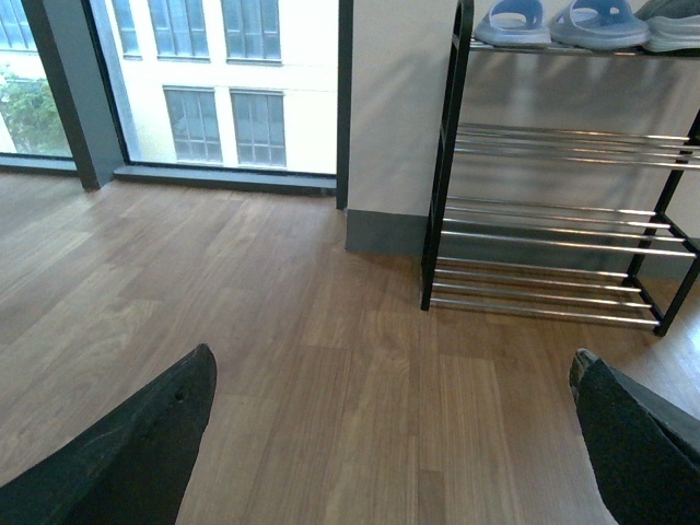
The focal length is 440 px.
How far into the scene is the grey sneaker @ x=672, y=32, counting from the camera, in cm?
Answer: 64.7 cm
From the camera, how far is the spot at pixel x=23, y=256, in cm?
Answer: 113.9 cm
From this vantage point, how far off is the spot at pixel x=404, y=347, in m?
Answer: 0.850 m
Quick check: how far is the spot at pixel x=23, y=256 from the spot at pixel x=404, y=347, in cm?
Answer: 102.6 cm
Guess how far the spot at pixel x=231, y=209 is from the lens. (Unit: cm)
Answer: 139.7 cm
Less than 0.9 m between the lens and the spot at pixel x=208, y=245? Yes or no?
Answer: No
